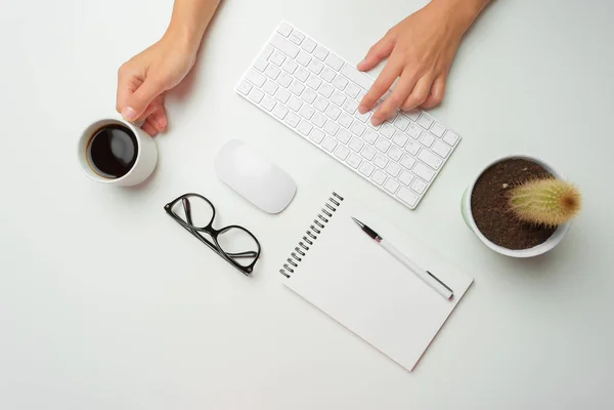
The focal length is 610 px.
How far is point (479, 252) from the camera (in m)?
0.79
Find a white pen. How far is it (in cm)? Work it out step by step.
Location: (408, 262)
Edges: (352, 218), (452, 296)
Size in the image = √((452 − 352)² + (296 − 218)²) = 127 px
Actual size ≈ 16.1 cm
Distance = focal length × actual size / size in the image = 610 × 16.1 / 127 = 77.3 cm
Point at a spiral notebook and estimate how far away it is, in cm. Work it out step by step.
Location: (371, 280)
Edges: (302, 231), (439, 329)
Size in the image = √((439 − 302)² + (329 − 231)²) = 168 px
Actual size ≈ 21.6 cm
Distance = focal length × actual size / size in the image = 610 × 21.6 / 168 = 78.4 cm
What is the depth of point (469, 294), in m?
0.78
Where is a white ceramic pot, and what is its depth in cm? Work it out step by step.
Location: (499, 248)
Edges: (475, 177), (550, 249)
Size in the image = √((550 − 475)² + (249 − 177)²) = 104 px
Actual size ≈ 12.0 cm
Distance = focal length × actual size / size in the image = 610 × 12.0 / 104 = 70.4 cm
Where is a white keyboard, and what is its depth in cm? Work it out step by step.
Location: (339, 120)
Edges: (257, 56), (435, 175)
Size in the image = √((435 − 257)² + (175 − 56)²) = 214 px
Actual size ≈ 28.0 cm
Distance = focal length × actual size / size in the image = 610 × 28.0 / 214 = 79.8 cm
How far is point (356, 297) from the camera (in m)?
0.78
